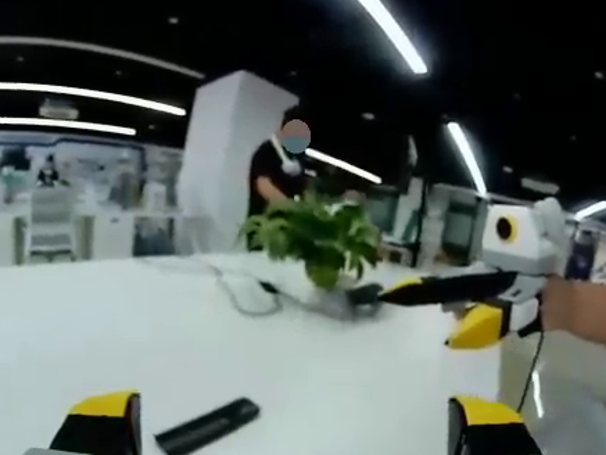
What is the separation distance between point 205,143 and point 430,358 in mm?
3365

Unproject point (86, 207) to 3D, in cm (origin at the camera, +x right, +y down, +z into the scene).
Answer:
(-197.5, -22.7, 215.9)

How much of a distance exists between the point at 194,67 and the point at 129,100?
1.178m

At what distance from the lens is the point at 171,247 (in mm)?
3427

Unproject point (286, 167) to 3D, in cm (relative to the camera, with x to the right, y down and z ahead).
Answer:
(-9.6, -35.2, 169.0)

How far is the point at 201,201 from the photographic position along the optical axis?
327.3cm

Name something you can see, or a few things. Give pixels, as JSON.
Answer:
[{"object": "white tabletop", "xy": [4, 351]}, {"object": "white cable", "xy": [251, 308]}]

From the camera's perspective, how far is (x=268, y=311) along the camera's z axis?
0.732m

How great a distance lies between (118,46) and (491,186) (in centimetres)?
582.8

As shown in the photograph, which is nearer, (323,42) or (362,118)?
(323,42)

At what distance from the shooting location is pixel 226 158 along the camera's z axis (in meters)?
3.107

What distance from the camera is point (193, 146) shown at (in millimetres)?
3455

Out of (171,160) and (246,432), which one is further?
(171,160)

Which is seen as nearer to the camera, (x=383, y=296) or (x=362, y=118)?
(x=383, y=296)

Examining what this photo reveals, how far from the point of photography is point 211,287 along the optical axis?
2.754 ft

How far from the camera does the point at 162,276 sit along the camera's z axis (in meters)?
0.852

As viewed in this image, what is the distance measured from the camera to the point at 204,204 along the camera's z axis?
10.622ft

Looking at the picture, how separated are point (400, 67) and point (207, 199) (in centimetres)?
276.2
